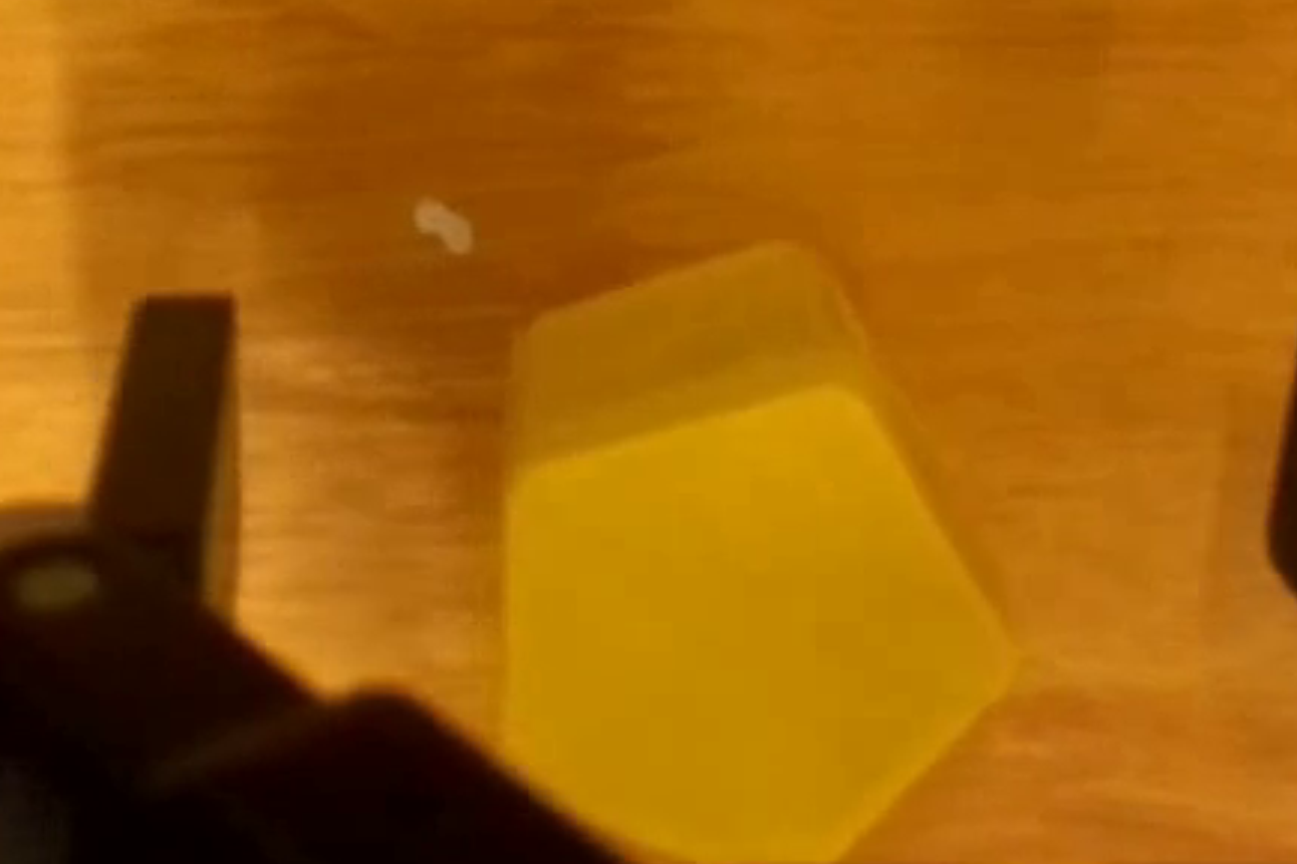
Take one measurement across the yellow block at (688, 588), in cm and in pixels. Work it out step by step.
True span ≈ 3.0 cm
Opposite edges: (499, 680), (916, 478)
Span in pixels = √((916 - 499)² + (680 - 478)²) = 463 px
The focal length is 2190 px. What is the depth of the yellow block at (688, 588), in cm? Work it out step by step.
Distance = focal length × true span / span in pixels = 2190 × 3.0 / 463 = 14.2 cm
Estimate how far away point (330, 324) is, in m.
0.190
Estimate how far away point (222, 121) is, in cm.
18.7
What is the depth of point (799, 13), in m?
0.180
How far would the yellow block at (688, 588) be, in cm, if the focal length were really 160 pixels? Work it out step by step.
Distance = focal length × true span / span in pixels = 160 × 3.0 / 463 = 1.0 cm
